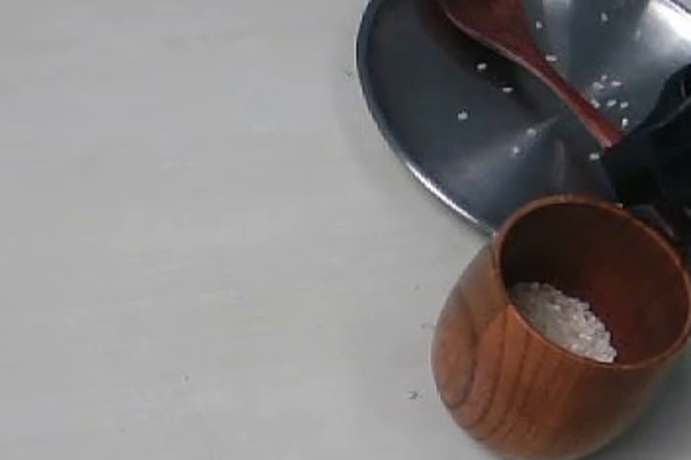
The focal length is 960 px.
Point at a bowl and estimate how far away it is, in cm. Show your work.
Pixel: (539, 402)
Endpoints: (486, 443), (635, 218)
Size in pixels = √((635 − 486)² + (443 − 218)²) = 270 px
Actual size ≈ 9.0 cm
Distance from the camera = focal length × actual size ÷ size in pixels = 960 × 9.0 ÷ 270 = 32.0 cm
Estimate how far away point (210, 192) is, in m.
0.389
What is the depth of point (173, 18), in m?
0.438
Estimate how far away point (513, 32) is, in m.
0.462
